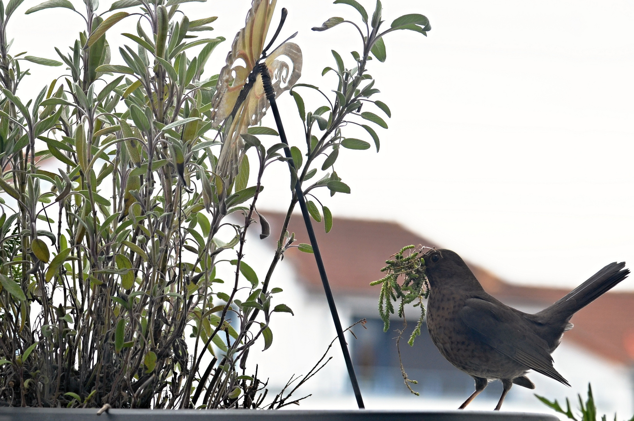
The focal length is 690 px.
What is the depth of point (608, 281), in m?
0.81
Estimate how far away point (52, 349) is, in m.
0.63
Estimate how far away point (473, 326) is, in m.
0.73
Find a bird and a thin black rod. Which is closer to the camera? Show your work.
Bird: at (500, 324), depth ≈ 74.6 cm
Thin black rod: at (312, 238), depth ≈ 61.6 cm
Depths: 61.6 < 74.6
Closer: thin black rod
